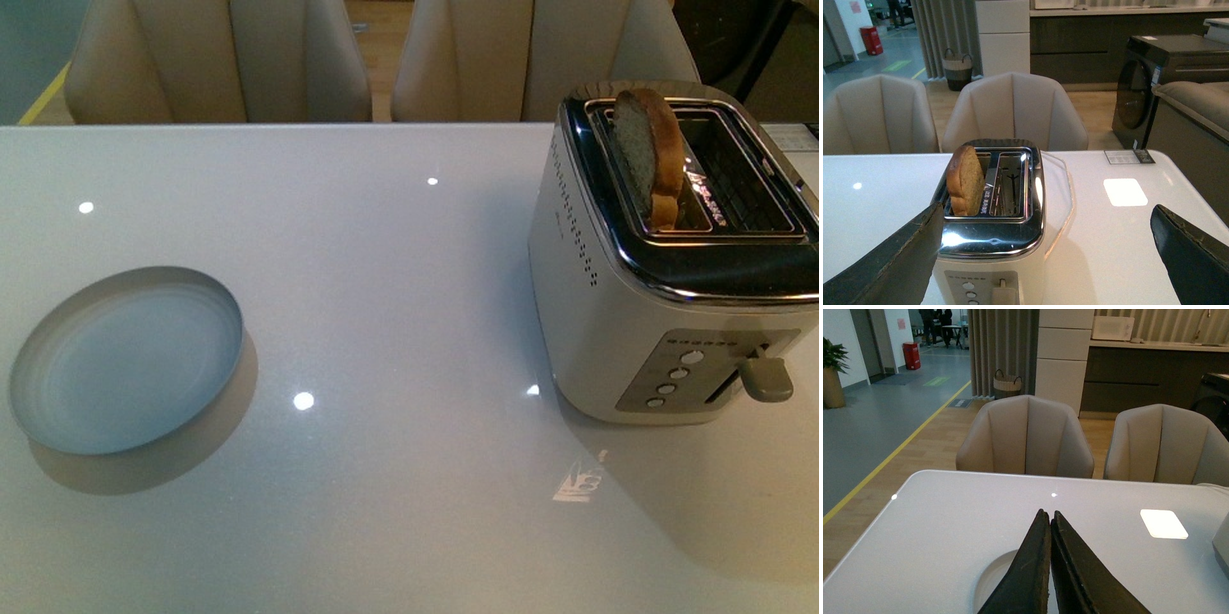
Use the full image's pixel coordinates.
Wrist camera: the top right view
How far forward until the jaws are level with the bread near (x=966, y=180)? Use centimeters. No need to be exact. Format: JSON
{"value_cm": 20}
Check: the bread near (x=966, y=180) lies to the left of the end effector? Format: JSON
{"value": true}
